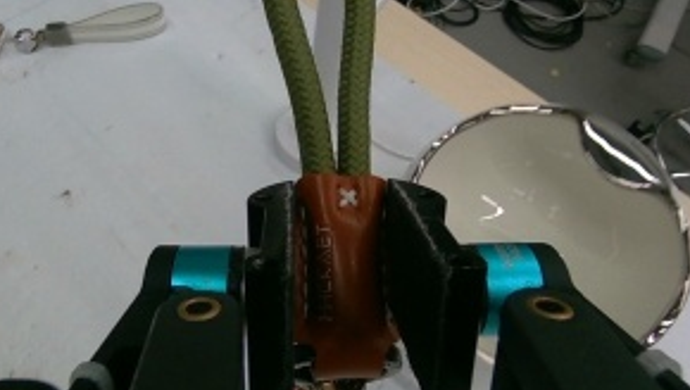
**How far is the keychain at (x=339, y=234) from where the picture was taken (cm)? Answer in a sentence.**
The camera's distance to the keychain at (x=339, y=234) comes out to 9.9cm.

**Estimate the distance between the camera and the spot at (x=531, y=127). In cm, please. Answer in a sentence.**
From the viewpoint of this photo, the spot at (x=531, y=127) is 26.1cm away.

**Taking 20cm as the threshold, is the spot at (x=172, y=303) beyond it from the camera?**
no

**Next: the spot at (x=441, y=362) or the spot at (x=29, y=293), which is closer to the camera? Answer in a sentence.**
Of the spot at (x=441, y=362) and the spot at (x=29, y=293), the shallower in depth is the spot at (x=441, y=362).

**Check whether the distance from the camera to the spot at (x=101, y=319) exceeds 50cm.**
no

